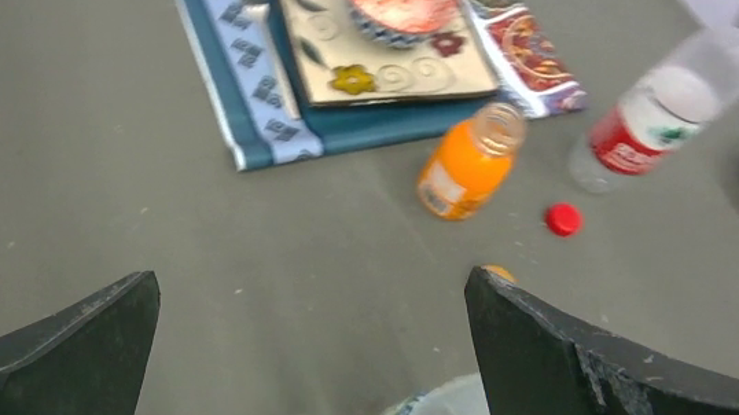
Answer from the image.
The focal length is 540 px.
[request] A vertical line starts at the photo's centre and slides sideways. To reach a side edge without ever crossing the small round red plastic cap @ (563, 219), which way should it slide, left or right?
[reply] left
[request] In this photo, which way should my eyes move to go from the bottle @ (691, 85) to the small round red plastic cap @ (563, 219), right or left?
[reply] left
